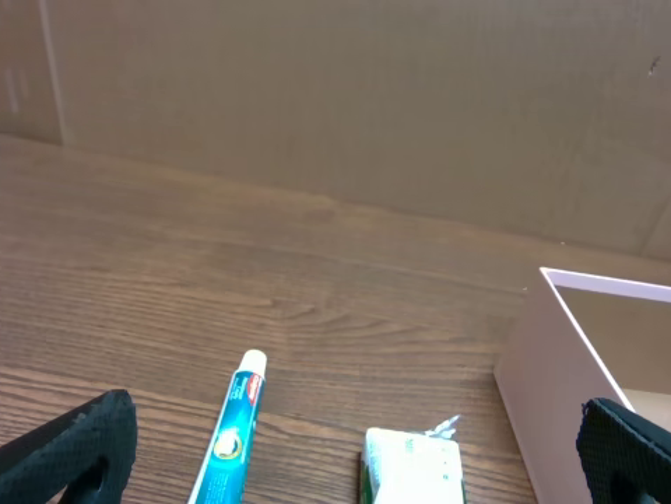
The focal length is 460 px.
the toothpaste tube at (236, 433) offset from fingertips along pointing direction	12 centimetres
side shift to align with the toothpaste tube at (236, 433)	Left by 7 centimetres
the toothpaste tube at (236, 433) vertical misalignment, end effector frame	Down by 13 centimetres
